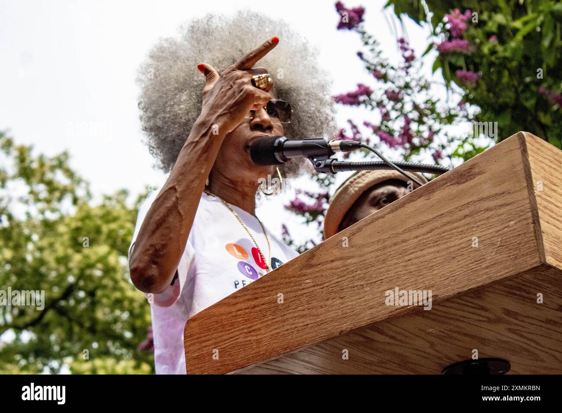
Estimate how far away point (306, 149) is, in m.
2.133
